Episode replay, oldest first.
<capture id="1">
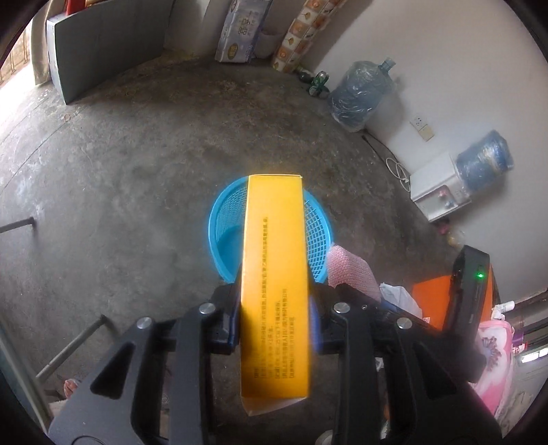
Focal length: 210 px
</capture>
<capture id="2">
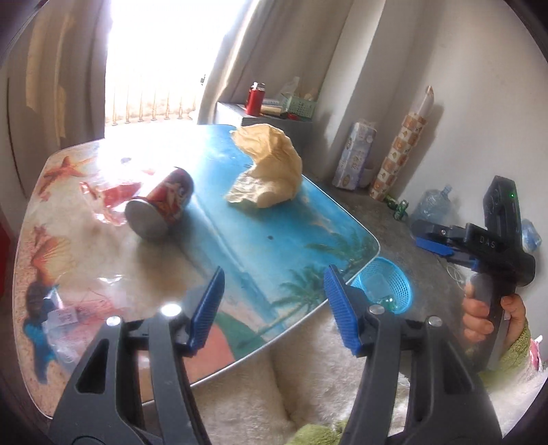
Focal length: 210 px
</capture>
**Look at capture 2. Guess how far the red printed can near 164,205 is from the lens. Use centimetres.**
21.1 cm.

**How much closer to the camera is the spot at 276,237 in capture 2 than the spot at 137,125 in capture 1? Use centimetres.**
25.7 cm.

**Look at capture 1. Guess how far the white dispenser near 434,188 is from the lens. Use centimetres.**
98.7 cm.

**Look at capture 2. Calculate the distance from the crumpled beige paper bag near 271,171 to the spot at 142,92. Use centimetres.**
205.1 cm.

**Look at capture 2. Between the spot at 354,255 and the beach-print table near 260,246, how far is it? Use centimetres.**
15.6 cm.

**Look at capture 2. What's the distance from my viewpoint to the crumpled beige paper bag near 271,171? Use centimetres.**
39.0 cm.

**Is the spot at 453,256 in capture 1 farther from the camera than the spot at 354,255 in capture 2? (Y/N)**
Y.

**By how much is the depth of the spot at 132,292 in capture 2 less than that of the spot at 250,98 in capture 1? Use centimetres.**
66.4 cm.

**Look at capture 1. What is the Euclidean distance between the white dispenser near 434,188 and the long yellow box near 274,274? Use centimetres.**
132.1 cm.

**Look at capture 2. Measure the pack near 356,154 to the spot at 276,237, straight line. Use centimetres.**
135.2 cm.

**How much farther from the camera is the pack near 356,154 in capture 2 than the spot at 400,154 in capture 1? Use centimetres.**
19.0 cm.

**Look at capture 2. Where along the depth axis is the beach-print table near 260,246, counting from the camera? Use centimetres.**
28.3 cm.

